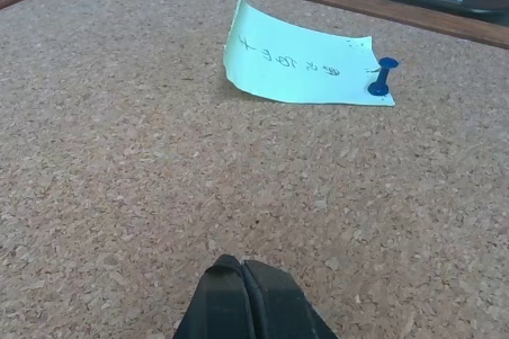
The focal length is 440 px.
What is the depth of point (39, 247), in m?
0.116
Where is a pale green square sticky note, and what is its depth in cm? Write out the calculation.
Location: (302, 63)
Edges: (232, 21), (380, 106)
Span in the image = √((380 - 232)² + (106 - 21)²) = 171 px
Real span ≈ 6.8 cm
Distance = focal length × real span / span in the image = 440 × 6.8 / 171 = 17.5 cm
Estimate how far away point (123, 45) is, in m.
0.194
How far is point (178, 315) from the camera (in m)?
0.102
